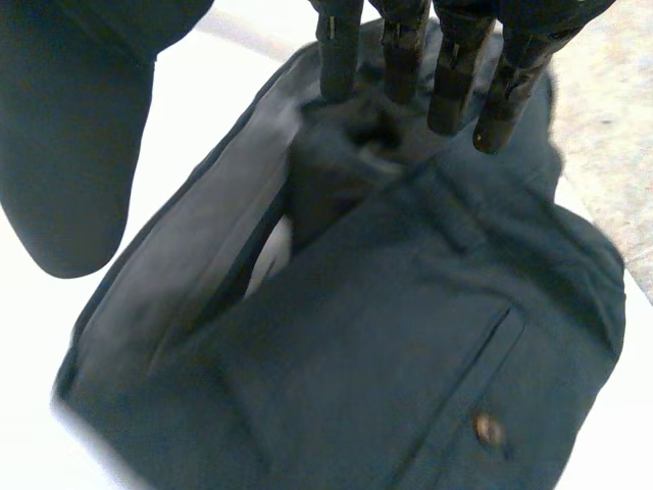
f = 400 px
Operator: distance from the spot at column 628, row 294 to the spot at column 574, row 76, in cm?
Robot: 39.3 cm
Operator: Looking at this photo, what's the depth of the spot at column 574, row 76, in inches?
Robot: 27.8 in
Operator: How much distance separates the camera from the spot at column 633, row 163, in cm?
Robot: 62.7 cm
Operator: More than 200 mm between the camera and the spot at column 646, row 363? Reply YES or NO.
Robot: YES
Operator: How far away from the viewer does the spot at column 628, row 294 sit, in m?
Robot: 0.574 m
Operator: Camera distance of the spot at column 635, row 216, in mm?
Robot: 620 mm
